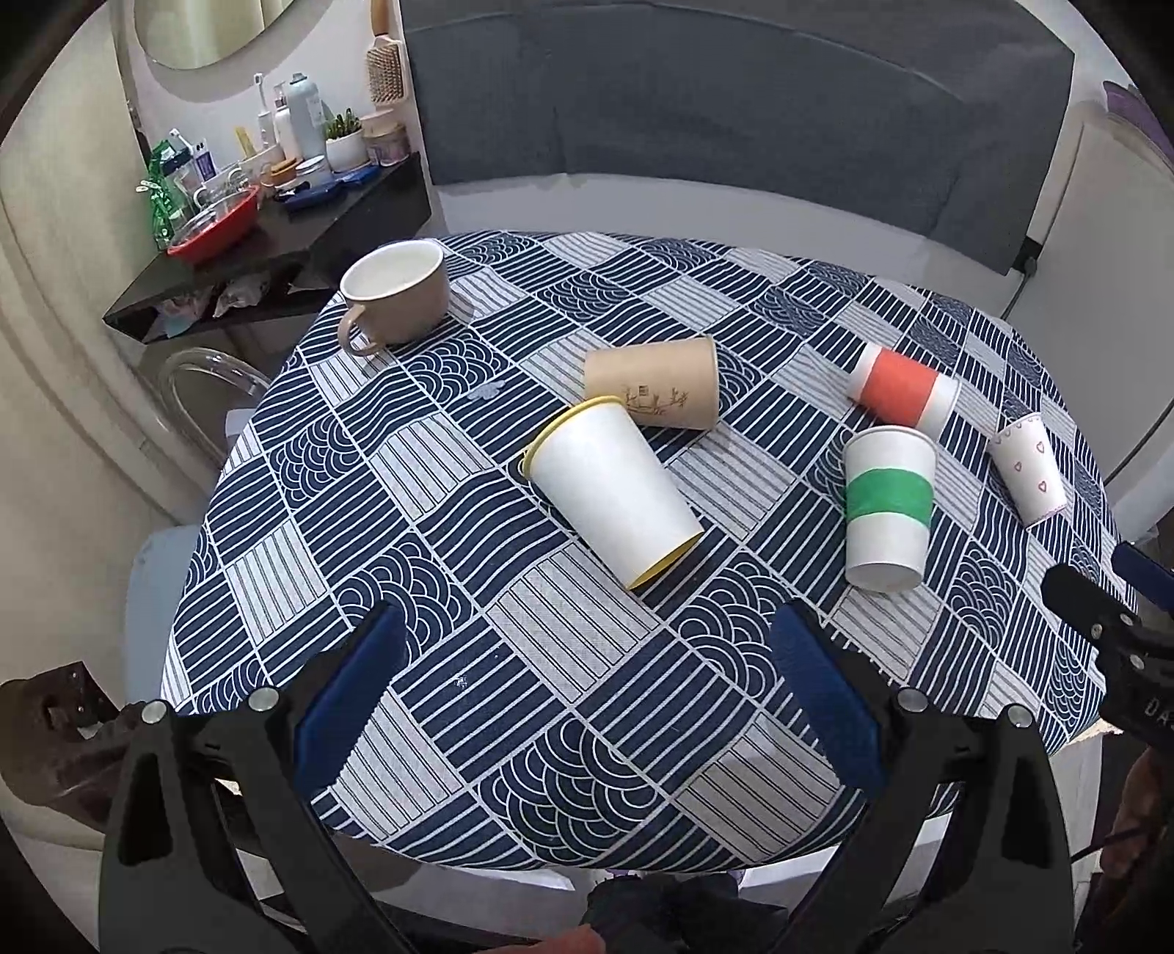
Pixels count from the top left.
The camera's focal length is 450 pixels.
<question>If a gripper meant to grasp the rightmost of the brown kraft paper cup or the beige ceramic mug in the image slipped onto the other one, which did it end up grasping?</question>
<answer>the beige ceramic mug</answer>
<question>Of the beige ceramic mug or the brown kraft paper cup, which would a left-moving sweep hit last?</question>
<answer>the beige ceramic mug</answer>
